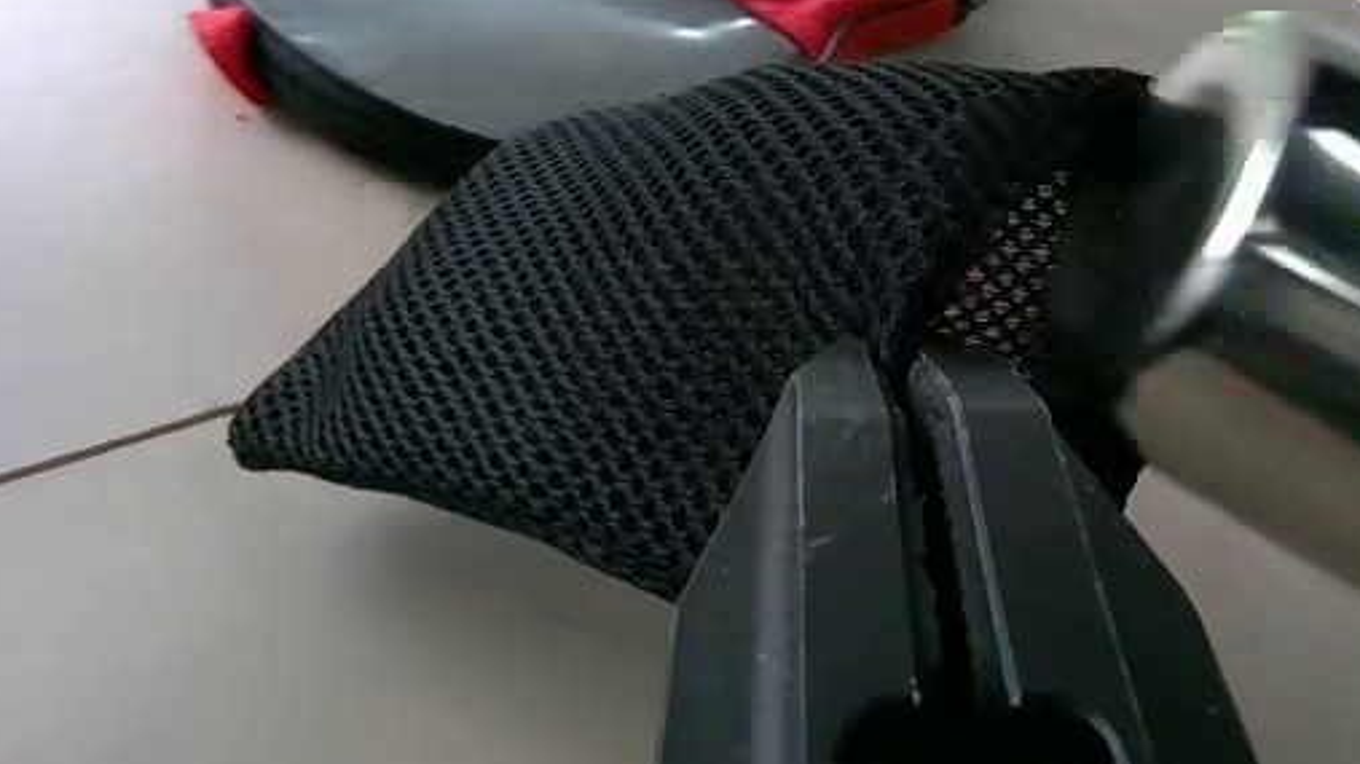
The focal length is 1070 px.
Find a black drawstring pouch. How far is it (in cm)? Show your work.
Location: (661, 298)
Edges: (397, 493), (1059, 70)
Size in the image = √((1059 - 397)² + (493 - 70)²) = 786 px
Actual size ≈ 10.2 cm
Distance = focal length × actual size / size in the image = 1070 × 10.2 / 786 = 13.9 cm
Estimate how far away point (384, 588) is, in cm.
18.8
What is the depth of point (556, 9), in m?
0.333
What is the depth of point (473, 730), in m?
0.173
